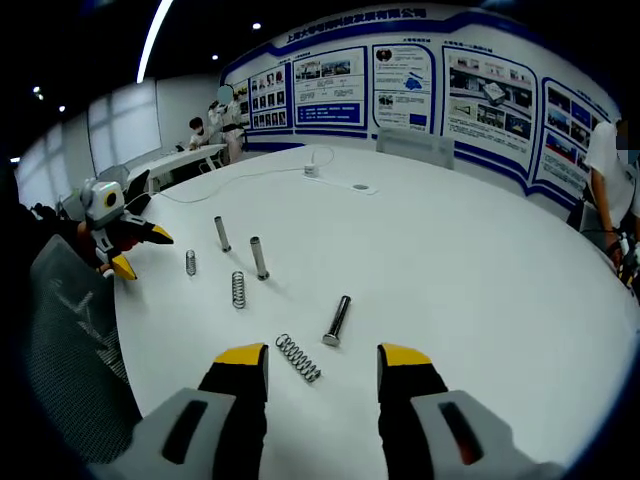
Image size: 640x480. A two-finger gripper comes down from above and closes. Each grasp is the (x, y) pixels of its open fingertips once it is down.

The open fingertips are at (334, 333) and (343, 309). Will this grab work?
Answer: No

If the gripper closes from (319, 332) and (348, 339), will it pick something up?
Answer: Yes

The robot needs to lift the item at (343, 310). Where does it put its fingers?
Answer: [[324, 316], [354, 324]]

